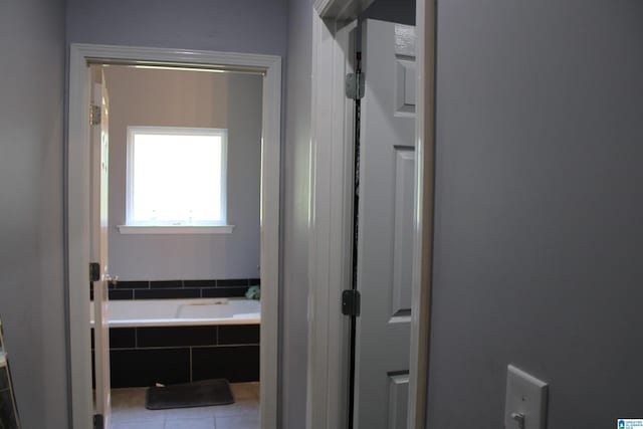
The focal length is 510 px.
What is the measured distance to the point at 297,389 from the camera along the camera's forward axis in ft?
7.00

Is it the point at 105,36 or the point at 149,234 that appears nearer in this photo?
the point at 105,36

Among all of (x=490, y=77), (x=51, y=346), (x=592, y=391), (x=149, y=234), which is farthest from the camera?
(x=149, y=234)

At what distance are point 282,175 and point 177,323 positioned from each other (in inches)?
76.4

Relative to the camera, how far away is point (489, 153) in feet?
2.36

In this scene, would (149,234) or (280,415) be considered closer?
(280,415)

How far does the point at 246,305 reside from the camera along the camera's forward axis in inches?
184

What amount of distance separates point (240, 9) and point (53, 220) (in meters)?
1.30

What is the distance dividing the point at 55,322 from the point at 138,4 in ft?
4.87

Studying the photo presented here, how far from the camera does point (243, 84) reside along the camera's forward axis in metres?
4.88

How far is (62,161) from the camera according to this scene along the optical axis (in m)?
2.31

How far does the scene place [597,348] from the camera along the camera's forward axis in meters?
0.54

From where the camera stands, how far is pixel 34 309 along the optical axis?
1880 mm

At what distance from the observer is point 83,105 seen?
2.35 m

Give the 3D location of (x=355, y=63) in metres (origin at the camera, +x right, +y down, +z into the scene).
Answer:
(0.12, -0.52, 1.75)

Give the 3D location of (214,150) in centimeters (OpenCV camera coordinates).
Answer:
(-104, -62, 492)

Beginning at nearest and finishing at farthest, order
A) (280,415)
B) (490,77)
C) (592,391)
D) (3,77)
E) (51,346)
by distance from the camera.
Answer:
(592,391)
(490,77)
(3,77)
(51,346)
(280,415)

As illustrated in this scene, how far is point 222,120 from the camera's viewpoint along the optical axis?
4.87 meters

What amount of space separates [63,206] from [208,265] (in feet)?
8.44

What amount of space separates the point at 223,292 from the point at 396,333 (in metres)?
3.33

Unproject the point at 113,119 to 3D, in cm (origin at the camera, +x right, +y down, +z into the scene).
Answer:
(-191, -88, 465)

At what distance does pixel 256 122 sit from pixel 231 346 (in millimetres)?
2150
